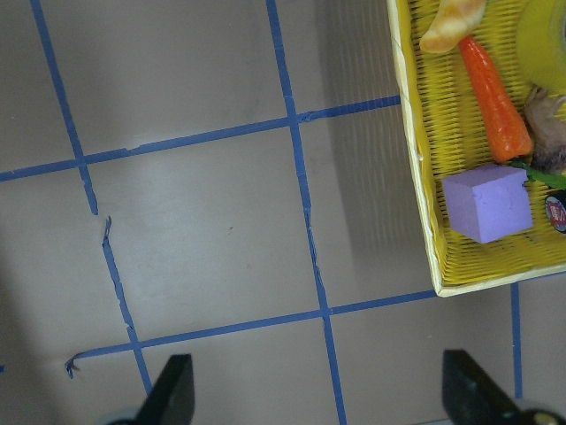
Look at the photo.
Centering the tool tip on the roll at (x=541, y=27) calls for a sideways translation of two hundred thirty-three millimetres to the right.
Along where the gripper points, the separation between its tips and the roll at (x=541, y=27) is two hundred fifty-eight millimetres.
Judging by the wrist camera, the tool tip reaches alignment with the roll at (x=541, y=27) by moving up.
